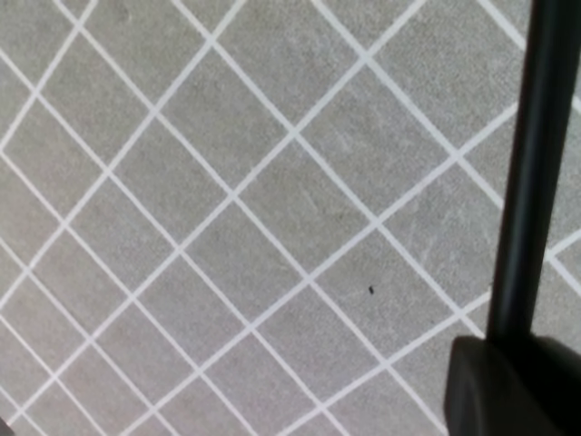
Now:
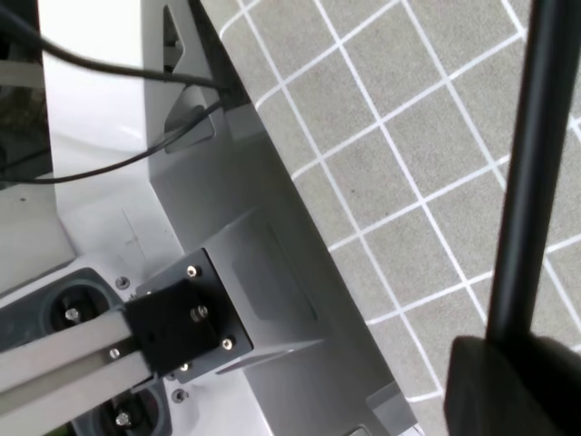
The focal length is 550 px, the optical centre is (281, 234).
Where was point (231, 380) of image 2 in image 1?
out of view
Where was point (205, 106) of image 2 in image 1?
out of view
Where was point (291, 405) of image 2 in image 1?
out of view
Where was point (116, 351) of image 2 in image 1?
out of view
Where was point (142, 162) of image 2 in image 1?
out of view
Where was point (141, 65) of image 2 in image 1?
out of view
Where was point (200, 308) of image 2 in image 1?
out of view
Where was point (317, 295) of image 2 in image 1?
hidden
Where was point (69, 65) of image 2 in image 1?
out of view
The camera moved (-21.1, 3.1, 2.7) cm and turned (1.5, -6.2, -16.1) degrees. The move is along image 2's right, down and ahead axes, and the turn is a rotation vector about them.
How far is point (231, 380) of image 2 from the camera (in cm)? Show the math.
In image 1: out of view, so can't triangulate
Depth ~ 48.3 cm
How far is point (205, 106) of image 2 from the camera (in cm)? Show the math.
In image 1: out of view, so can't triangulate
Depth ~ 51.7 cm
